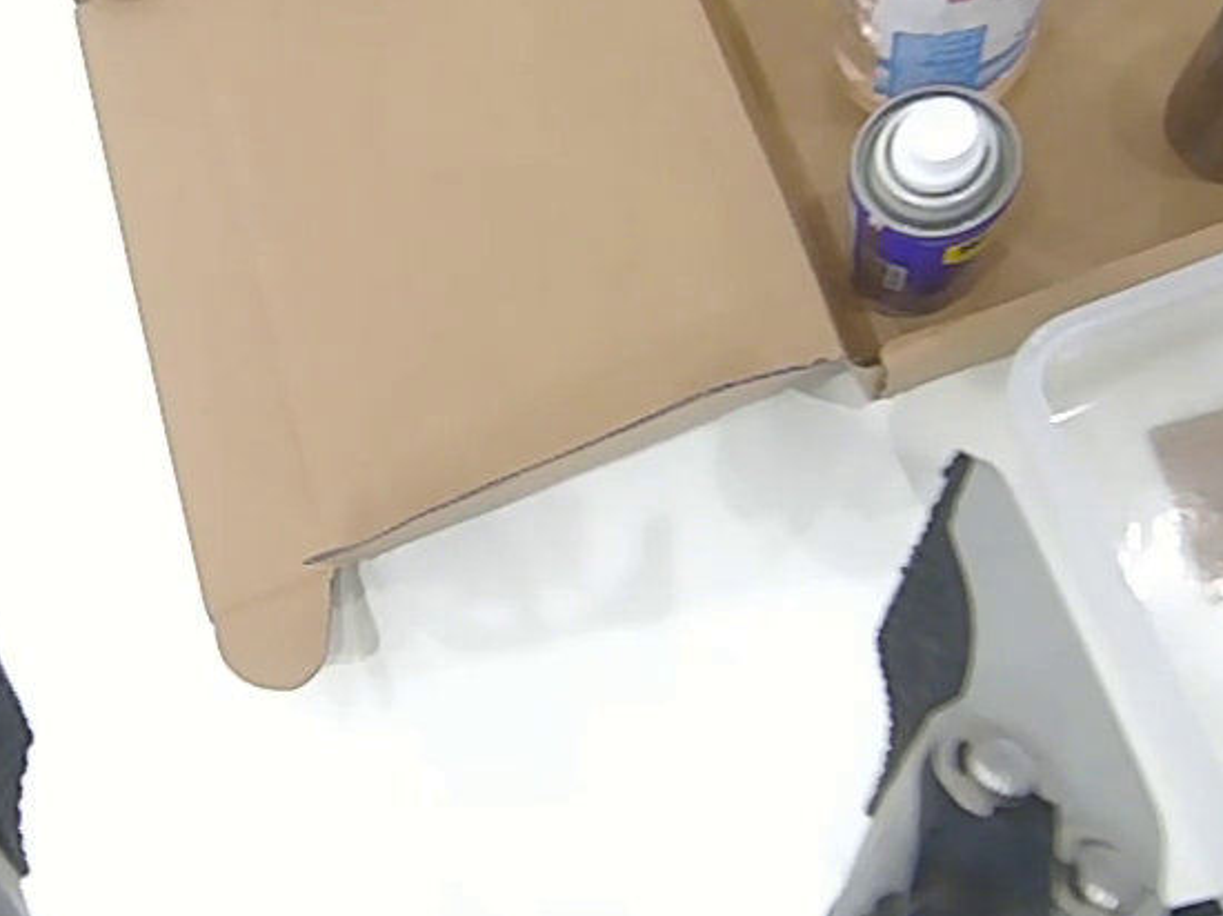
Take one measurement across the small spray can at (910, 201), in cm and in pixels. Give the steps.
Actual span: about 4.2 cm
Endpoints: (850, 201), (1012, 201)
Span in pixels = 1012 - 850 = 162 px
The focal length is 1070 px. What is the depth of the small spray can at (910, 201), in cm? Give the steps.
Distance = focal length * actual span / span in pixels = 1070 * 4.2 / 162 = 27.7 cm
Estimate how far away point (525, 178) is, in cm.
38.2
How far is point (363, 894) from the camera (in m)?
0.414
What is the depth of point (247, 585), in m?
0.436
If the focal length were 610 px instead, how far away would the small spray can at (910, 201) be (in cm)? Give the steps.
Distance = focal length * actual span / span in pixels = 610 * 4.2 / 162 = 15.8 cm
